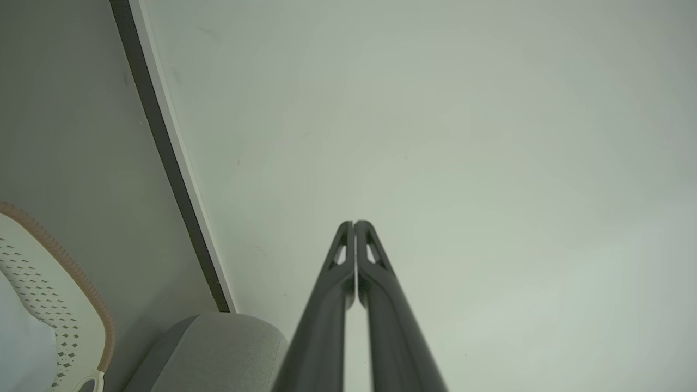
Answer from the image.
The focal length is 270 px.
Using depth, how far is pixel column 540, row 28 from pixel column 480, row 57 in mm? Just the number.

119

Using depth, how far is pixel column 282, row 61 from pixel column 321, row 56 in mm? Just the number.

80

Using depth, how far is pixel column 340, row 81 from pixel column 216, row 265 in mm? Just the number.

654

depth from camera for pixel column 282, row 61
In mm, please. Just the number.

541

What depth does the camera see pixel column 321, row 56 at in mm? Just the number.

535

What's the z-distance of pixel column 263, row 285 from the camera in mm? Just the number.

876

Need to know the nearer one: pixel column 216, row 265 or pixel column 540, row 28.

pixel column 540, row 28

